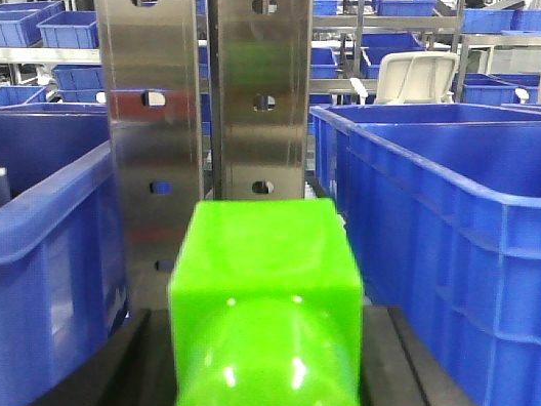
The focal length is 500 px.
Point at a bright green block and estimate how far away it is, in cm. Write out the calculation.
Position in the image: (265, 291)
Edge pixels: (173, 333), (360, 332)
Span in pixels = √((360 - 173)² + (333 - 332)²) = 187 px
Real span ≈ 3.2 cm
Depth = focal length × real span / span in pixels = 500 × 3.2 / 187 = 8.6 cm
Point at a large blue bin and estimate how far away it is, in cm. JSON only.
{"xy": [472, 219], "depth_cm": 27.7}
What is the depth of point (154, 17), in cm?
23.2
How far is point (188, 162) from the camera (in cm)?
25.7
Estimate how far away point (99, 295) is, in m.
0.326
